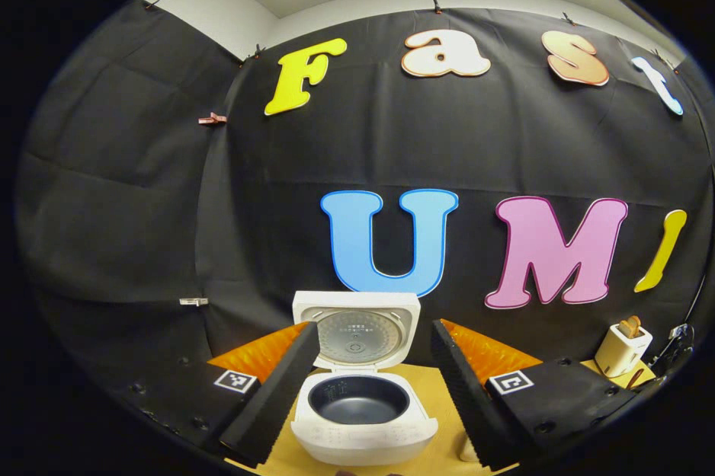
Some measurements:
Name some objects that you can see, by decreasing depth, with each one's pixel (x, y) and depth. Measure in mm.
1. yellow letter F: [311, 63], 642 mm
2. blue letter U: [351, 212], 590 mm
3. bread slice: [258, 358], 89 mm
4. bread slice: [488, 357], 87 mm

